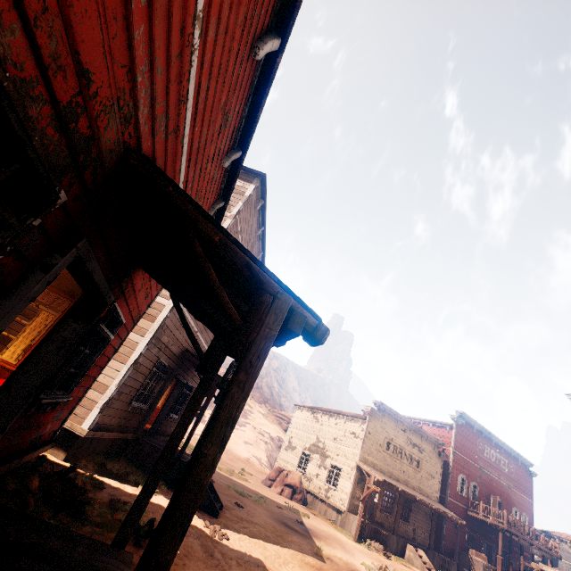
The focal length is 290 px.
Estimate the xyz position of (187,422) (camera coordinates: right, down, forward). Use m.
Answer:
(-1.33, 1.86, 3.87)

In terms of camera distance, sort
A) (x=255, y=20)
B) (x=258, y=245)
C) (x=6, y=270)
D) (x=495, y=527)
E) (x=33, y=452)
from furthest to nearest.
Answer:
(x=495, y=527) > (x=258, y=245) > (x=33, y=452) > (x=255, y=20) > (x=6, y=270)

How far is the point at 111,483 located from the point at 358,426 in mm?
19864

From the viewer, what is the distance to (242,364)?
2.20 metres

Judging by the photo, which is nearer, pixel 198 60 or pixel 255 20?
pixel 198 60

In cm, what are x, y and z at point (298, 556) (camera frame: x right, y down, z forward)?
(42, 875, 923)

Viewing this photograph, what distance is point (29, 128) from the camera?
145 centimetres

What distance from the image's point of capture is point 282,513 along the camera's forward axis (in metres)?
14.8

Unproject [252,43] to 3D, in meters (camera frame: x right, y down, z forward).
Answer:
(-0.42, -3.06, 3.60)

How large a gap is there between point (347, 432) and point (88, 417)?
20930 millimetres

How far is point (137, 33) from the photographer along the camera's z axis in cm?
179

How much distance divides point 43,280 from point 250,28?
3.45m

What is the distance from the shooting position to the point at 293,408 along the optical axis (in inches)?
2756

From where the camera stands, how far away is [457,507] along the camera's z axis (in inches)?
1011

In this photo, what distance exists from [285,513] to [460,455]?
21.4m

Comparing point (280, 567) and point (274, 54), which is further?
point (280, 567)

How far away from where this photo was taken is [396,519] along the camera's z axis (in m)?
19.5

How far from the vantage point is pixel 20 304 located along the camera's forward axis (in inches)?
81.0

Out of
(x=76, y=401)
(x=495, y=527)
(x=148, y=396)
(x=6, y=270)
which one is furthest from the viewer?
(x=495, y=527)

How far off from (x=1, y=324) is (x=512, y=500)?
4477 cm

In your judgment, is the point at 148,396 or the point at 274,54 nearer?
the point at 274,54

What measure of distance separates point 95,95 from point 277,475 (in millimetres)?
26085

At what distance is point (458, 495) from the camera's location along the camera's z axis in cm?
2612
